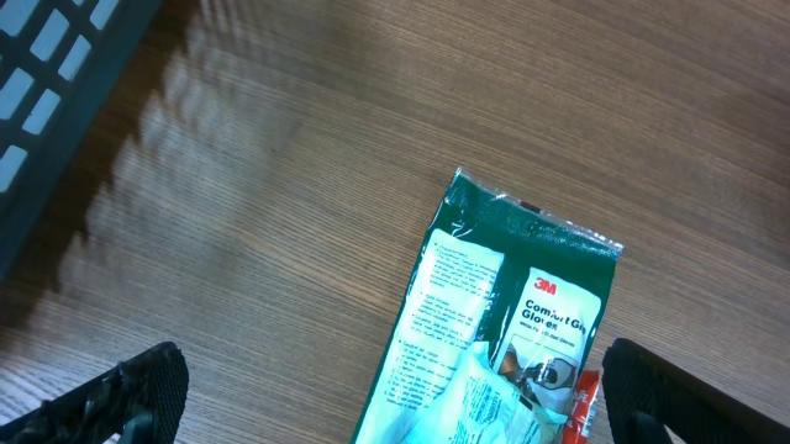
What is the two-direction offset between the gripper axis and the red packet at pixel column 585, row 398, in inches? Right: 4.8 inches, then down: 5.7 inches.
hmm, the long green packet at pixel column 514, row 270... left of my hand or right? Right.
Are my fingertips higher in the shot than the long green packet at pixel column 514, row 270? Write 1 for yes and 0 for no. 0.
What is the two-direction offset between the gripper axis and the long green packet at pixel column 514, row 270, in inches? Right: 3.1 inches, then down: 3.0 inches.
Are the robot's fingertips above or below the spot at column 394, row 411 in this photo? Above.
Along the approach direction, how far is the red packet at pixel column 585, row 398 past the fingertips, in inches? Approx. 4.4 inches.
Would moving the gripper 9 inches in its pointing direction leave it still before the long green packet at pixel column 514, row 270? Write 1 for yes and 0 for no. 0
